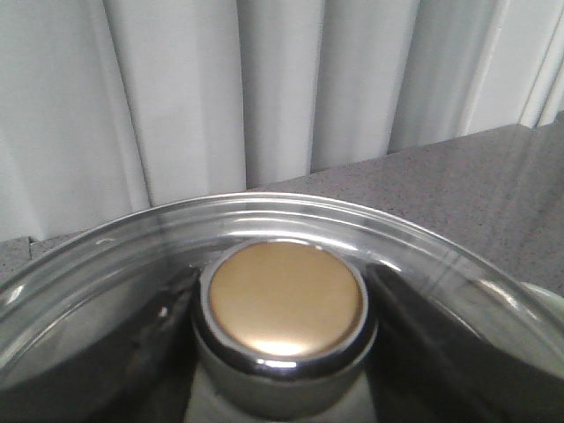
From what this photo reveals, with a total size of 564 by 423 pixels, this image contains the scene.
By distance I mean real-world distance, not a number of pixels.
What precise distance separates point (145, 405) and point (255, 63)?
1.389 ft

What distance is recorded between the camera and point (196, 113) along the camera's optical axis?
418 mm

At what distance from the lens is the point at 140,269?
8.18 inches

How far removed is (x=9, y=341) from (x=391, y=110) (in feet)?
1.59

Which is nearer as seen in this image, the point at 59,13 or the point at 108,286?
the point at 108,286

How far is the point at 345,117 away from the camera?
0.56m

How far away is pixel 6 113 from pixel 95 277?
21.2 centimetres

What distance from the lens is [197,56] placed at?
15.39 inches

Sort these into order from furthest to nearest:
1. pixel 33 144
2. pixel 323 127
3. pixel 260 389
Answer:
pixel 323 127
pixel 33 144
pixel 260 389

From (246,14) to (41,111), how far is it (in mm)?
209

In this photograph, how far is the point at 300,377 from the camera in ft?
0.31

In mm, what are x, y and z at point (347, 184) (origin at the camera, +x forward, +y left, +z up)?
(508, -76, 11)

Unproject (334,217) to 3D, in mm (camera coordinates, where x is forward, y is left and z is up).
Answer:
(229, -27, -12)

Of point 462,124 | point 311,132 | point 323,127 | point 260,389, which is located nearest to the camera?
point 260,389

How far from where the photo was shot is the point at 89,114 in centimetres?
37.1

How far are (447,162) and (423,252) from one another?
0.39 metres

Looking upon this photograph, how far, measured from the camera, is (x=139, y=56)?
1.242ft

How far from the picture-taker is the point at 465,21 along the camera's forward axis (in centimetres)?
54.1

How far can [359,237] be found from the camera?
22.3cm

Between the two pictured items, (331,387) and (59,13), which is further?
(59,13)

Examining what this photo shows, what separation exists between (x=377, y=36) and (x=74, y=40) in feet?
1.05

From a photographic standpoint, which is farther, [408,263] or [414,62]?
[414,62]

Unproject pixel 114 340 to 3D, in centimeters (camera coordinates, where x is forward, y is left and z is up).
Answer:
(7.5, 2.9, -2.5)
